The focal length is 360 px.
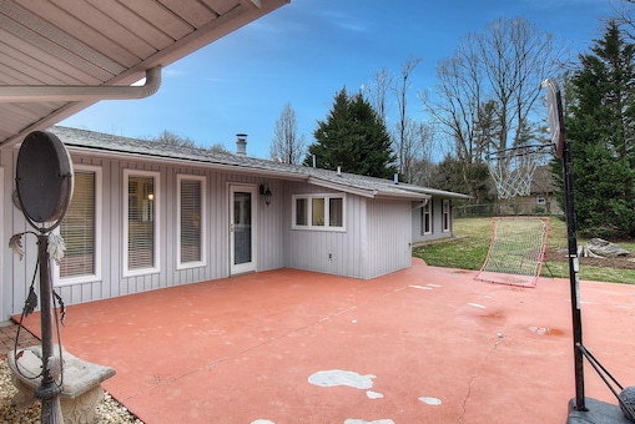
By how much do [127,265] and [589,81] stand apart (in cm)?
1606

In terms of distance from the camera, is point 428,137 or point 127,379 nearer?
point 127,379

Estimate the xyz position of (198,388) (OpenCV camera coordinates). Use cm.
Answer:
(-99, 147, 294)

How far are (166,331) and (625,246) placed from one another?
13.6 m

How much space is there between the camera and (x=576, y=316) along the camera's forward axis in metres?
2.66

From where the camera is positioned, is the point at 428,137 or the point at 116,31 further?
the point at 428,137

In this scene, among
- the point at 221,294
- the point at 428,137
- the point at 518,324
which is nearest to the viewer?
the point at 518,324

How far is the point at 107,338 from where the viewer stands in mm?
3906

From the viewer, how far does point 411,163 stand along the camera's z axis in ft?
86.3

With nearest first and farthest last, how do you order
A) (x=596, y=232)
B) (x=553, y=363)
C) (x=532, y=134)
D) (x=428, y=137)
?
1. (x=553, y=363)
2. (x=596, y=232)
3. (x=532, y=134)
4. (x=428, y=137)

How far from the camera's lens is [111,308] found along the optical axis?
501 cm

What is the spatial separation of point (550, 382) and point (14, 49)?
15.3 feet

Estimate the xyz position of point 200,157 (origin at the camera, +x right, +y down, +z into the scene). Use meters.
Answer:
(-2.18, -1.00, 6.56)

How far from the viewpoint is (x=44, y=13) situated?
5.30ft

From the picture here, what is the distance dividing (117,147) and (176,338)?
3.08 meters

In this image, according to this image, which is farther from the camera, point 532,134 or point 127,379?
point 532,134

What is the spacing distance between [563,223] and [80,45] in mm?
18177

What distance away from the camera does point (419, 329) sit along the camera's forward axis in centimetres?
462

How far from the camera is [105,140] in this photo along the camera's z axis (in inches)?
233

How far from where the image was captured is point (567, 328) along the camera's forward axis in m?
4.87

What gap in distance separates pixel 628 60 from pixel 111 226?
16998 millimetres

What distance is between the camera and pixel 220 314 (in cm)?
495

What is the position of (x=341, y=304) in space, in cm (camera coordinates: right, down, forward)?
(34, 143, 566)
